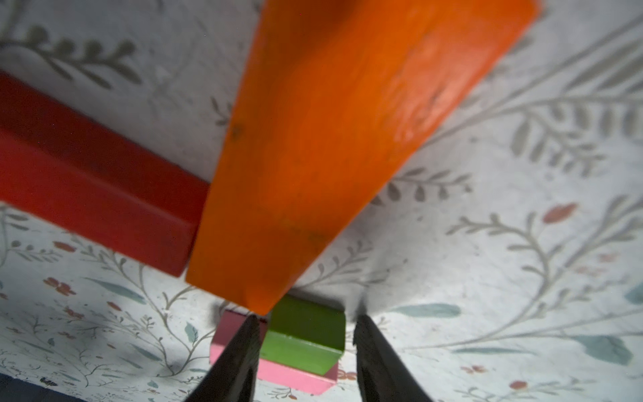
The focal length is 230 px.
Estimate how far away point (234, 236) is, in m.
0.055
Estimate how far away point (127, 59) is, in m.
0.048
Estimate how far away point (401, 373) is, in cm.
6.3
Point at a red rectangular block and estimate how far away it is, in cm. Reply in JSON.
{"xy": [79, 176], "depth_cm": 5.1}
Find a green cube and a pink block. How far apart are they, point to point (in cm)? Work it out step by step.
Green cube: at (304, 339), depth ≈ 8.5 cm
Pink block: at (284, 376), depth ≈ 10.8 cm
Difference in the image plane ≈ 3.2 cm
Depth difference = 10.8 - 8.5 = 2.3 cm
Straight-line distance = √(difference in the image plane² + depth difference²) = √(3.2² + 2.3²) = 3.9 cm
